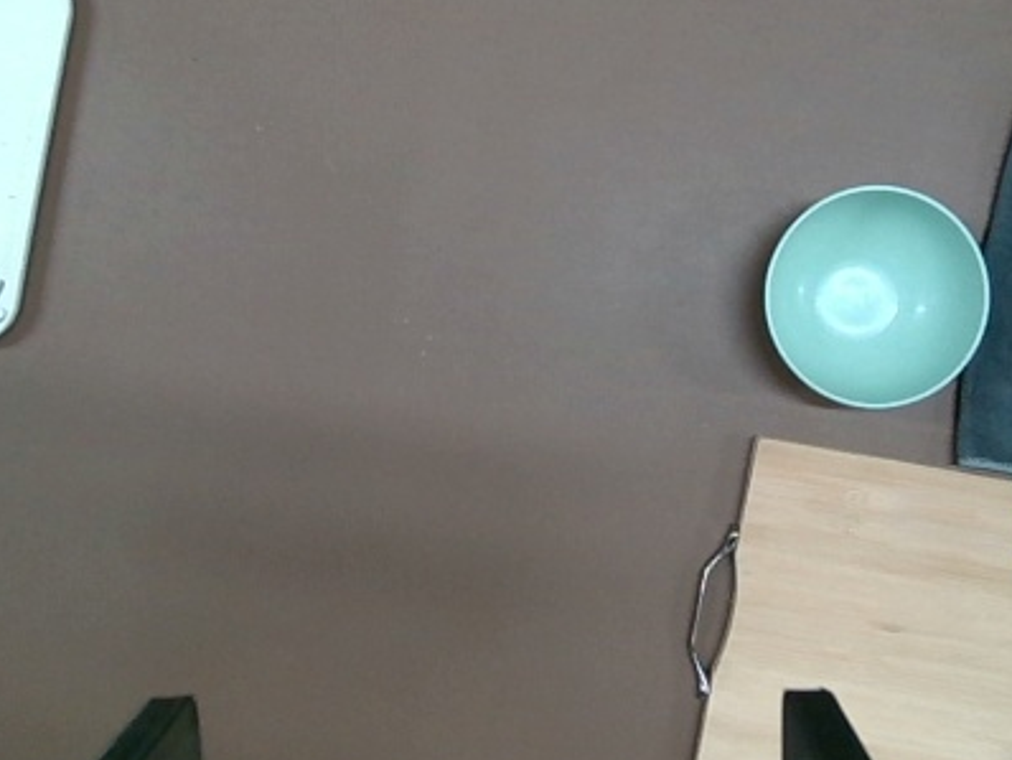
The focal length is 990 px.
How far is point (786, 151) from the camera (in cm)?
63.9
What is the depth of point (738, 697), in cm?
63.9
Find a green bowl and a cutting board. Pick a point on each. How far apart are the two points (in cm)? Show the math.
Green bowl: at (878, 280), depth ~ 62.5 cm
Cutting board: at (891, 593), depth ~ 63.2 cm
Gap across the image ~ 20.1 cm
Depth gap = 63.2 - 62.5 = 0.7 cm
Straight-line distance = sqrt(gap across the image**2 + depth gap**2) = sqrt(20.1**2 + 0.7**2) = 20.1 cm
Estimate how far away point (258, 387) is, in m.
0.661
